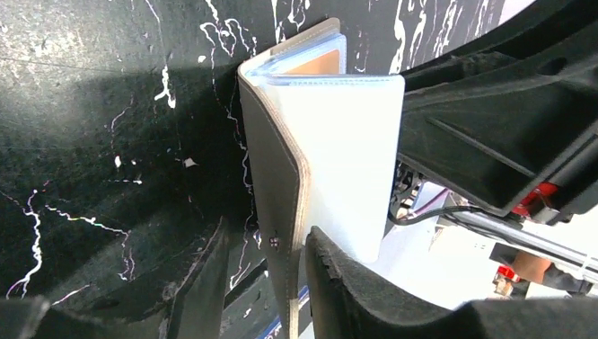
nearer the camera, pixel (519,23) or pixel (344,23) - Pixel (519,23).
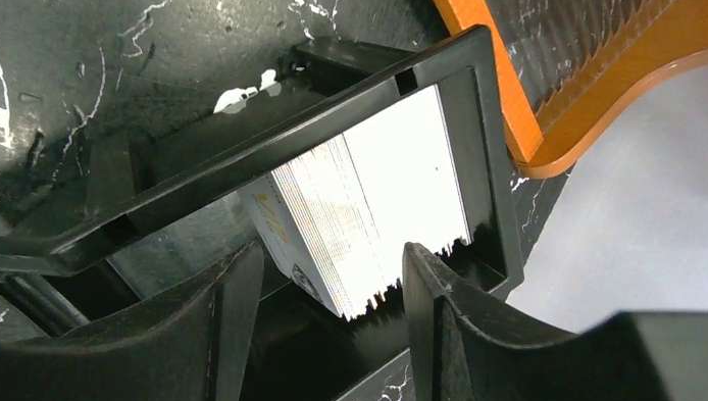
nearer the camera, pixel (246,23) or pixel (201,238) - Pixel (246,23).
